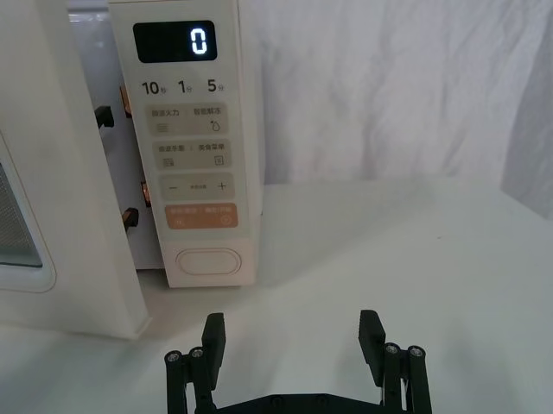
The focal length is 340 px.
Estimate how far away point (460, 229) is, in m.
0.418
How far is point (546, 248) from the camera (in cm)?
37.4
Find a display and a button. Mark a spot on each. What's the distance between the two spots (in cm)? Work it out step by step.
Display: pixel (162, 42), depth ≈ 22.0 cm
Button: pixel (196, 262), depth ≈ 30.0 cm
Offset across the image ≈ 15.6 cm
Depth offset = 30.0 - 22.0 = 8.0 cm
Straight-line distance = sqrt(offset across the image^2 + depth offset^2) = sqrt(15.6^2 + 8.0^2) = 17.5 cm
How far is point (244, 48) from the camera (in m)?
0.237
